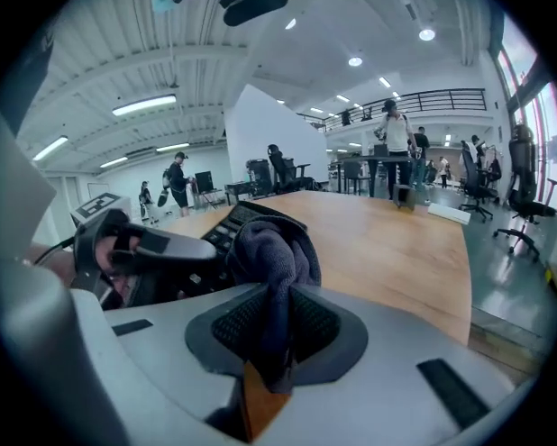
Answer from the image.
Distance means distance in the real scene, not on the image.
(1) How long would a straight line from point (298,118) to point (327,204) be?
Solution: They're about 4.76 m apart.
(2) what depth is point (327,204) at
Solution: It's 0.62 m away.
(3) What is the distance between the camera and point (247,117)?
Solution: That's 2.81 m.
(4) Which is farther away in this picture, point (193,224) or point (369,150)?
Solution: That would be point (369,150).
